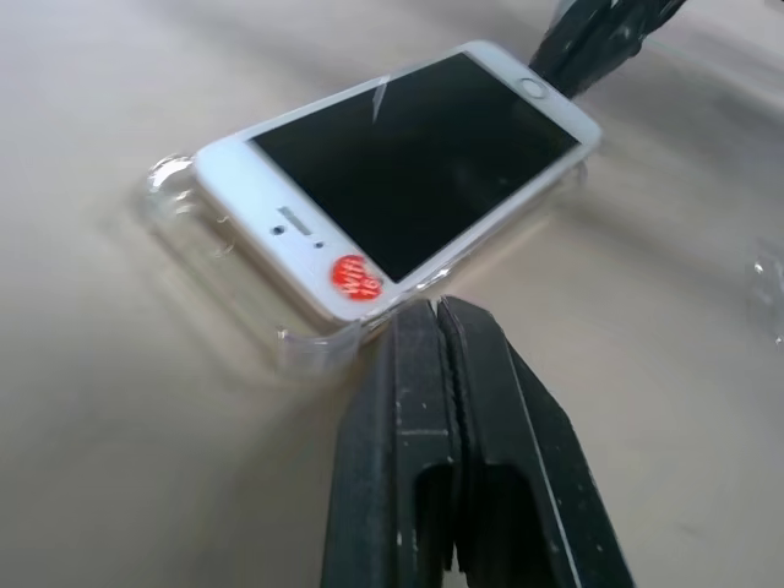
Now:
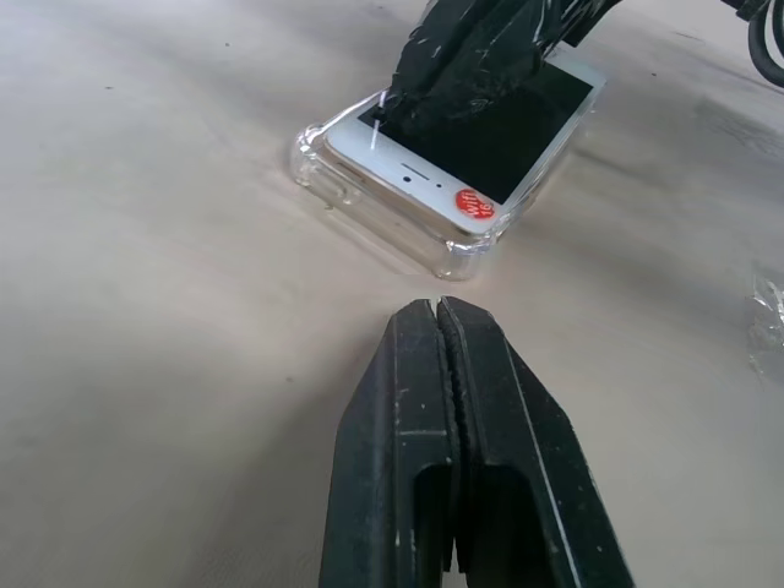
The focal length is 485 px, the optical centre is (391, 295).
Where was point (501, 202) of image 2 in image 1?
moved
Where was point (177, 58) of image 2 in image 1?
[238, 32]
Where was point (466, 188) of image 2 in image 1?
moved
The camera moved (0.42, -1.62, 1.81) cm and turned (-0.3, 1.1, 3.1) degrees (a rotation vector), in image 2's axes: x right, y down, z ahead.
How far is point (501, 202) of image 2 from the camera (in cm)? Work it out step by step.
In image 1: it moved, so can't triangulate
Depth ≈ 13.0 cm
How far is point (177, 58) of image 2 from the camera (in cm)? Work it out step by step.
In image 1: (238, 32)
Lens distortion: small
With the camera's turn undone = (238, 32) rotated by (0.3, -1.1, -3.1) degrees = (213, 36)
Parallax in x = 213 − 177 = 36 px
Pixels from centre = 213 − 391 = -178 px
Depth = (focal length × move right − pixels from centre × move ahead) ÷ parallax = (485 × 0.42 − (-178) × 1.81) ÷ 36 = (203.7 − (-322.18)) ÷ 36 = 525.88 ÷ 36 = 14.6 cm
